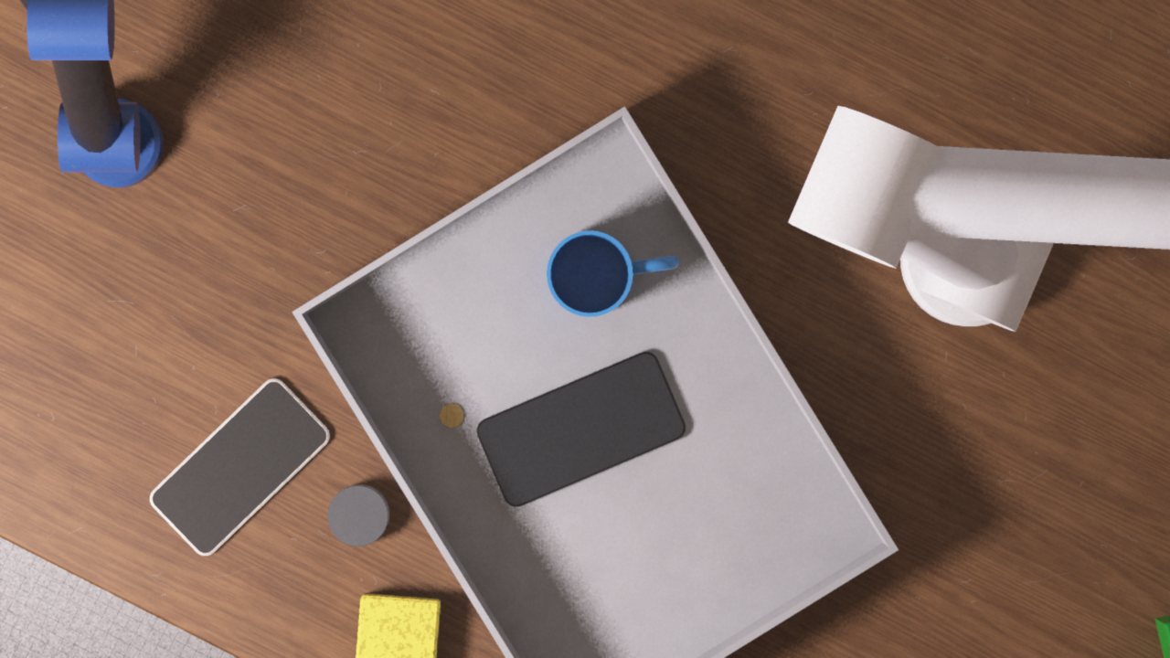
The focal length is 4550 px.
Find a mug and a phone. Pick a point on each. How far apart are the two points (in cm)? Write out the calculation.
Mug: pixel (595, 272), depth: about 355.5 cm
Phone: pixel (580, 429), depth: about 355.2 cm
Gap across the image: about 12.3 cm
Depth gap = 355.5 - 355.2 = 0.3 cm
Distance = sqrt(gap across the image^2 + depth gap^2) = sqrt(12.3^2 + 0.3^2) = 12.3 cm
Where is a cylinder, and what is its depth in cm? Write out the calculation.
Location: (358, 515)
Opposite edges: (336, 537), (380, 493)
Size in the image = sqrt((380 - 336)^2 + (537 - 493)^2) = 62 px
Physical size: about 4.8 cm
Distance from the camera = focal length * physical size / size in the image = 4550 * 4.8 / 62 = 352.3 cm
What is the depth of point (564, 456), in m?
3.552
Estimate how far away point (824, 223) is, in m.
3.076
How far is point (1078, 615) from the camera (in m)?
3.564
